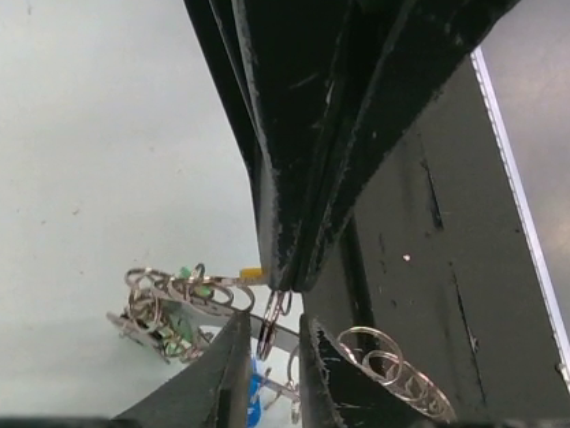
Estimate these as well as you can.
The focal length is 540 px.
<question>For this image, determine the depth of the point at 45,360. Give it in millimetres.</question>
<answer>299 millimetres, roughly.</answer>
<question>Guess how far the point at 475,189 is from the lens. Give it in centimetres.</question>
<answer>The point at 475,189 sits about 37.8 centimetres away.</answer>
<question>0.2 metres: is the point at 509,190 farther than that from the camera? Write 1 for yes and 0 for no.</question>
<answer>1</answer>
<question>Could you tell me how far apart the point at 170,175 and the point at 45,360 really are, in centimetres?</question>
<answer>Close to 13.7 centimetres.</answer>
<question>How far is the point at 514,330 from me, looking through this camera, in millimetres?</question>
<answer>That's 341 millimetres.</answer>
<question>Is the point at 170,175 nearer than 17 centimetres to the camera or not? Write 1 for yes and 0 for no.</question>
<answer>0</answer>
